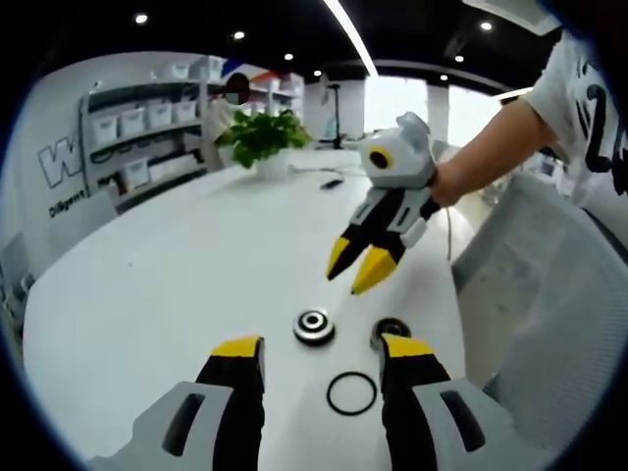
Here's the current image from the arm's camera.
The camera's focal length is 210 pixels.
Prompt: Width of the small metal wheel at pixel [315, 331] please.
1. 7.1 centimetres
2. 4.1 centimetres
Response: 2

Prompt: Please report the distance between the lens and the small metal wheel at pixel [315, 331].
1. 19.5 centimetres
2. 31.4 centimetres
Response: 1

